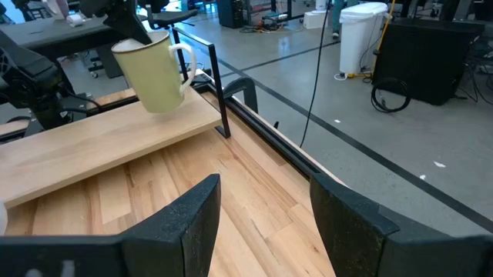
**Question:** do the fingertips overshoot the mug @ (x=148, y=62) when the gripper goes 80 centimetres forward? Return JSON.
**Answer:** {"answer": true}

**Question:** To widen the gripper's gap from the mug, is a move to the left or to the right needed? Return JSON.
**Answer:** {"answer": "right"}

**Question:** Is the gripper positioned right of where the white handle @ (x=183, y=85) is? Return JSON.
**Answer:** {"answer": true}

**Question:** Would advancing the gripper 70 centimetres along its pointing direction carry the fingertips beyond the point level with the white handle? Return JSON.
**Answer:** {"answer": true}

